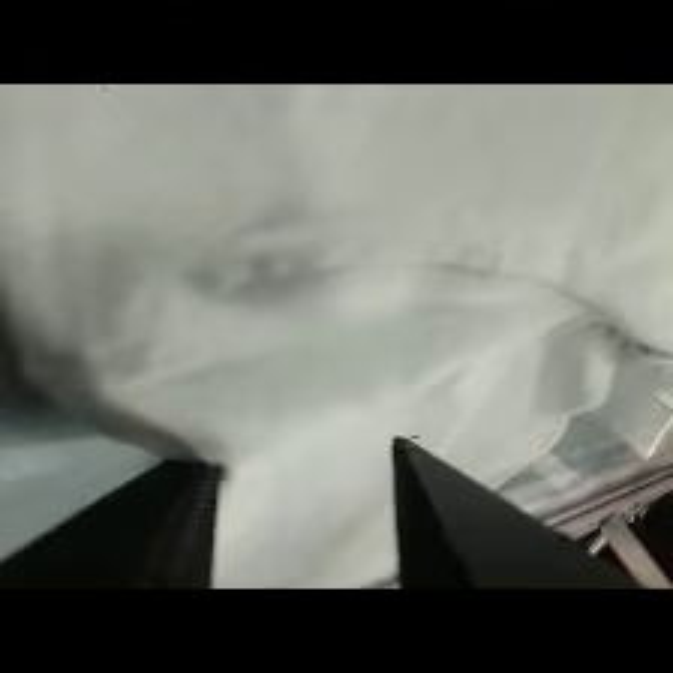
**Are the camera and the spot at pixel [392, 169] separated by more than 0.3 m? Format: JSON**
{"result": false}

